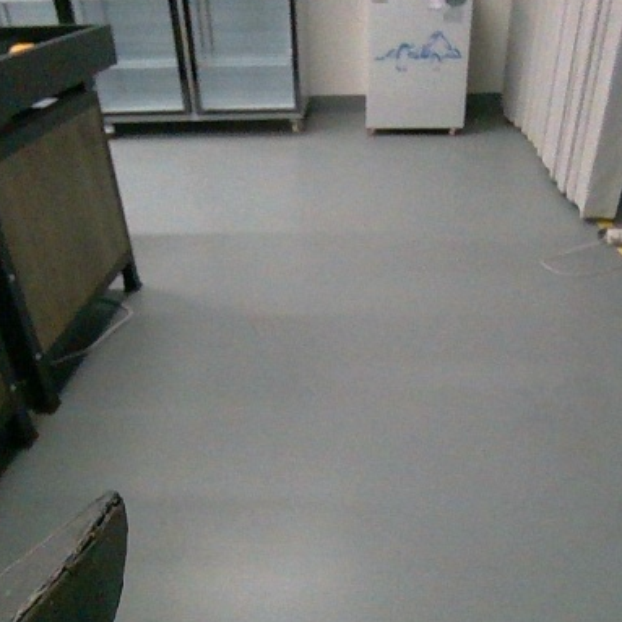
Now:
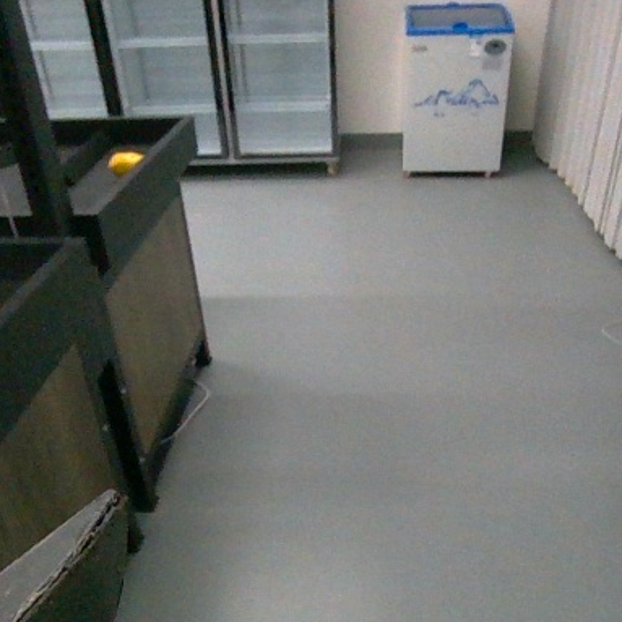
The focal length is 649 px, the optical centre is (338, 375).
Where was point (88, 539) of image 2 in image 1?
on the gripper
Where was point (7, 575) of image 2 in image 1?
on the gripper
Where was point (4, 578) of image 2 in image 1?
on the gripper
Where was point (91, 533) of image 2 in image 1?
on the gripper
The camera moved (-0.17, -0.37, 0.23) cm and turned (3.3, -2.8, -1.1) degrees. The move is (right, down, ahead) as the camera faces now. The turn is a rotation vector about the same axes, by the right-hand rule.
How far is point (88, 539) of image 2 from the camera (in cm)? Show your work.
Match in image 1: it moves with the camera, so can't triangulate
Depth ≈ 8.4 cm
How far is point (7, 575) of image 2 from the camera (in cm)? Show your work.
Match in image 1: it moves with the camera, so can't triangulate
Depth ≈ 7.8 cm
